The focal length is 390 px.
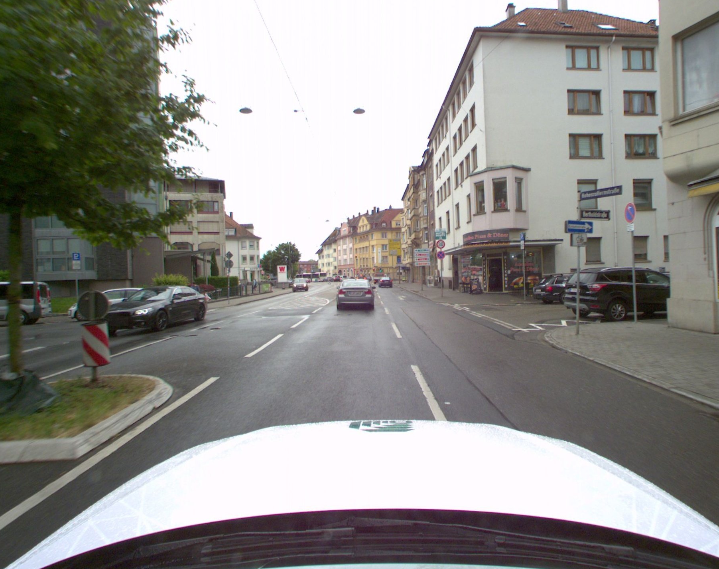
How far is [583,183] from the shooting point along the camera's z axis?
23520 millimetres

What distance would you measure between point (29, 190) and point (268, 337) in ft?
20.1

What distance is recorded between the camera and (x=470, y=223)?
2727 cm

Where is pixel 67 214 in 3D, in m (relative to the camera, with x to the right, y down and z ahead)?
(-3.64, -0.87, 4.99)

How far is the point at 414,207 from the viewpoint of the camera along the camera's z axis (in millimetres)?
54945

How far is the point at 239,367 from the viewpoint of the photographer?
21.5ft

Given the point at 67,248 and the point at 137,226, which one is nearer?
the point at 137,226

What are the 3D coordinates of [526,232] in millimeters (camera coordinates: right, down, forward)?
(9167, -2777, 20605)

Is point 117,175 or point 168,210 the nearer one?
point 117,175

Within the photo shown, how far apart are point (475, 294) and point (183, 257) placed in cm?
2644

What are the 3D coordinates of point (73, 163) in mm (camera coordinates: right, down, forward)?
(-2907, -1229, 4056)

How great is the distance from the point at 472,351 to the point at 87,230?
21.5ft

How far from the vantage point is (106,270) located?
2606 centimetres

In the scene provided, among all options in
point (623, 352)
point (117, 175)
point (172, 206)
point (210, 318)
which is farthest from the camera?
point (210, 318)

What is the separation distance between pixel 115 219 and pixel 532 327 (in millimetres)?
10081

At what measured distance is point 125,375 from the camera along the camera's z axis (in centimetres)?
575

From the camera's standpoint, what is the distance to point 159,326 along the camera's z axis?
1286cm

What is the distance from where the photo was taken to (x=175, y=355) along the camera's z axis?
8.04 meters

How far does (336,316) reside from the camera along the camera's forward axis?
47.1 ft

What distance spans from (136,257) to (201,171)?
28.4 m

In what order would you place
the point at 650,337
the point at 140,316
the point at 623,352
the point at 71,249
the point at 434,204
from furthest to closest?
the point at 434,204 > the point at 71,249 > the point at 140,316 > the point at 650,337 > the point at 623,352

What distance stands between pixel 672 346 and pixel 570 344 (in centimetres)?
176

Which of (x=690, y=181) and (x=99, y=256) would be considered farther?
(x=99, y=256)
